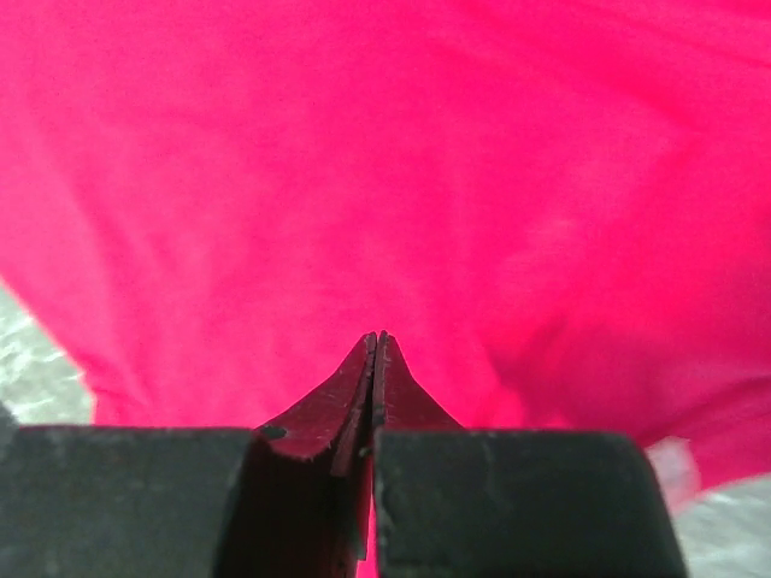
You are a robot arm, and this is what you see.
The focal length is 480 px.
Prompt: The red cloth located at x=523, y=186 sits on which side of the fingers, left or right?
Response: right

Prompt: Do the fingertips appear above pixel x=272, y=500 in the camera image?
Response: yes

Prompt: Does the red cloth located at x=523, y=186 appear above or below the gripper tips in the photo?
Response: above

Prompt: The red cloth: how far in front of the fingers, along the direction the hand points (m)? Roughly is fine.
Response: approximately 0.06 m

